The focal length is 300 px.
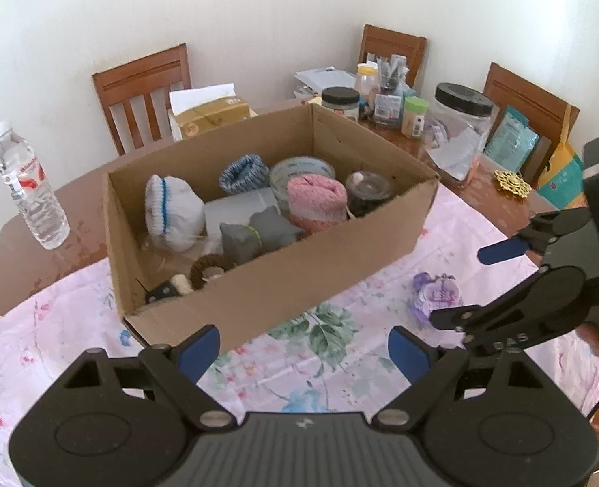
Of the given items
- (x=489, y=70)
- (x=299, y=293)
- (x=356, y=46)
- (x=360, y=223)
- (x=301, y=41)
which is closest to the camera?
(x=360, y=223)

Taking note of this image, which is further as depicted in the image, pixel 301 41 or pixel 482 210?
pixel 301 41

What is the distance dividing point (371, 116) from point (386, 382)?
20.45 inches

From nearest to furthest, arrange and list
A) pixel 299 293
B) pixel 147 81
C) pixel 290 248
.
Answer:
pixel 290 248, pixel 299 293, pixel 147 81

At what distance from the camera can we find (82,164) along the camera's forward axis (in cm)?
100.6

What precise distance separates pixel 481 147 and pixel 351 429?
466mm

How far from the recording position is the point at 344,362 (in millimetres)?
249

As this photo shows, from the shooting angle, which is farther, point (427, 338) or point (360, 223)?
point (427, 338)

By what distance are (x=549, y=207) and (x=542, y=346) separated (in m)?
0.307

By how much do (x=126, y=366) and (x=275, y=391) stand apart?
0.586 feet

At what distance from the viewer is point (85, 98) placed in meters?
0.858

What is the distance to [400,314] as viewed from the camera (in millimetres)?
280

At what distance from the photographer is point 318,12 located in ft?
3.657

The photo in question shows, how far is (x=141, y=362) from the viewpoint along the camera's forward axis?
8.1cm

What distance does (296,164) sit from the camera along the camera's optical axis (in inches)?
15.54

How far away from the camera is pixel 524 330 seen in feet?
0.409

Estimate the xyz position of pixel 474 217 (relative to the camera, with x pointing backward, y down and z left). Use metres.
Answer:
(-0.376, -0.040, -0.248)

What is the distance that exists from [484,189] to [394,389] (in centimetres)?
37.2

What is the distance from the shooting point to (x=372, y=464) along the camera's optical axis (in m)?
0.043

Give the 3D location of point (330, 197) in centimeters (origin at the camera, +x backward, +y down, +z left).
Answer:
(-28.7, -4.5, -3.0)

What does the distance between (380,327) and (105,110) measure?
120.5 cm

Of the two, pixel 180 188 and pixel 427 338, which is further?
pixel 180 188

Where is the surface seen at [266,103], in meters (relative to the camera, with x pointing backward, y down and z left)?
(-1.329, -0.668, 0.158)
